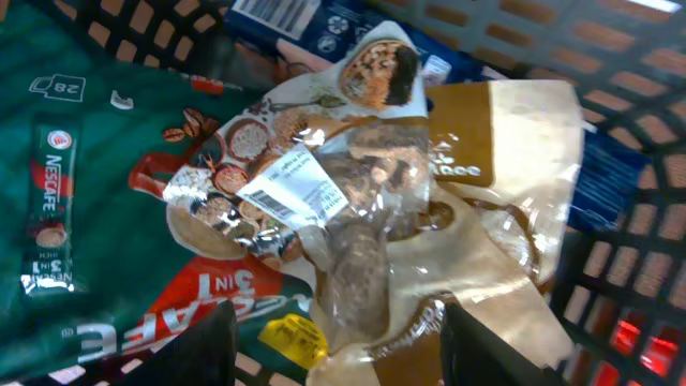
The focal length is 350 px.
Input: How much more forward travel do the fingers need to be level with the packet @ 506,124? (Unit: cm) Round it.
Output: Close to 12 cm.
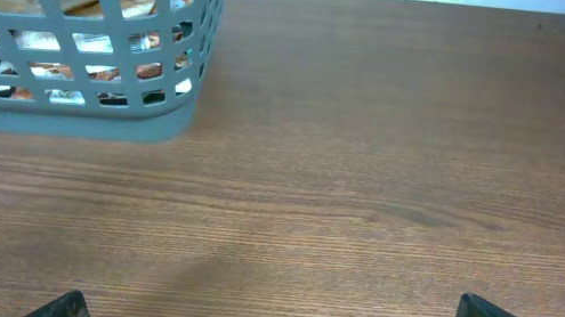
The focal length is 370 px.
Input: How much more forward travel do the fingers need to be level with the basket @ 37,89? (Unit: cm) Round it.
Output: Close to 19 cm.
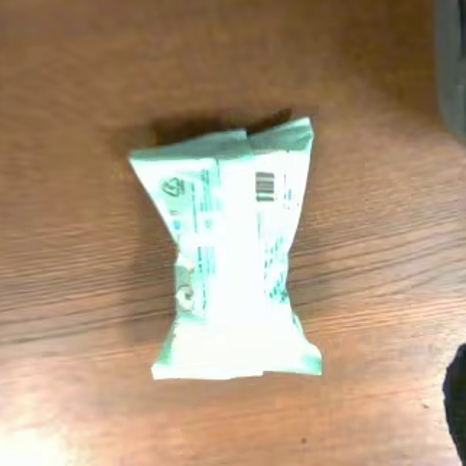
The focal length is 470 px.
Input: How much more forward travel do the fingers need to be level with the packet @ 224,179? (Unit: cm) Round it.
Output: Close to 12 cm.
